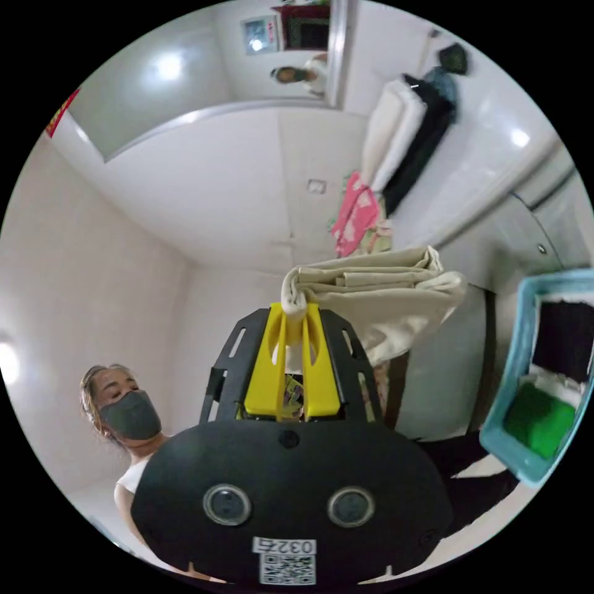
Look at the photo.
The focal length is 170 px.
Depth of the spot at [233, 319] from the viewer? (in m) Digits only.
2.195

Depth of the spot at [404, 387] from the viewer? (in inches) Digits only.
16.2

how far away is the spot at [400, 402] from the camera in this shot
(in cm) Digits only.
40.9

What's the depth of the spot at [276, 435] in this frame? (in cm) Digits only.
4.4

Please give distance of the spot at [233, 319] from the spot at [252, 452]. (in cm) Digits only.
231.5

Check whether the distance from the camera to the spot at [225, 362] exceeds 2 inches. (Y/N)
Y

